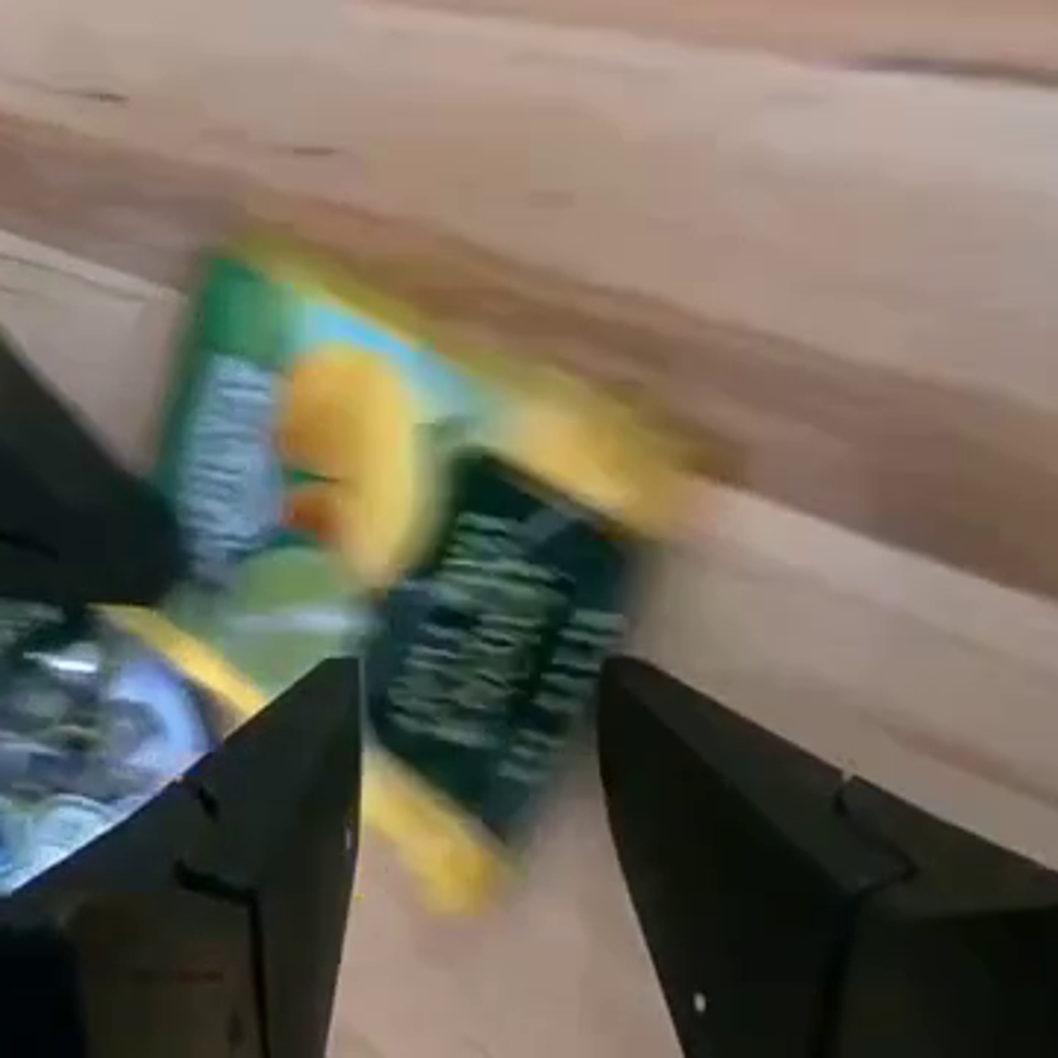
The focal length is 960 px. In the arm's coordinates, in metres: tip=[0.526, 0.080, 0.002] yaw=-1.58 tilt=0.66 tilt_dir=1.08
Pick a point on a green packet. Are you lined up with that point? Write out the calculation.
Green packet: at (424, 498)
Spot straight below the gripper: (495, 692)
Gap right in the image ≈ -0.009 m
Gap up in the image ≈ 0.022 m
Image right, in the arm's axes = (cos(yaw), sin(yaw)) = (cos(-1.58), sin(-1.58)) = (-0.009, -1.000)
Image up, in the arm's axes = (-sin(yaw), cos(yaw)) = (1.000, -0.009)
Move = gap right · image right + gap up · image up = -0.009 · (-0.009, -1.000) + 0.022 · (1.000, -0.009) = (0.022, 0.009) m
Goal = tip + move = (0.526, 0.080) + (0.022, 0.009) = (0.548, 0.089) m
Distance to move = √(0.022² + 0.009²) = 0.024 m
Lined up (within 0.02 m)? 0.024 ≥ 0.02, so no
